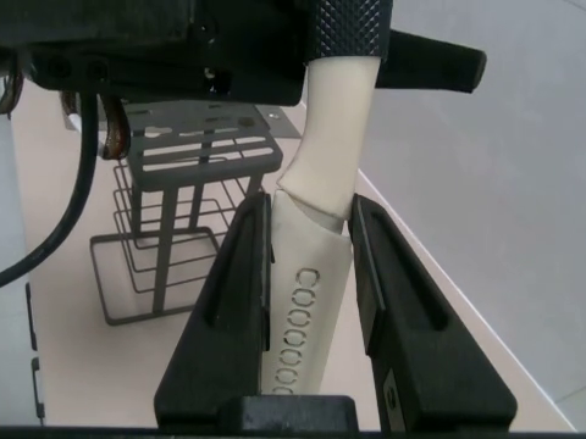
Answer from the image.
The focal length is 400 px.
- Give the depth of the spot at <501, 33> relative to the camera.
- About 51.2 cm.
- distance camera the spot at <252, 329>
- About 7.5 cm.
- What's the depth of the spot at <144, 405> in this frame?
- About 33.7 cm.
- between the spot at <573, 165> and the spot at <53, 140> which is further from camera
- The spot at <53, 140>.
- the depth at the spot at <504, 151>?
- About 52.4 cm.
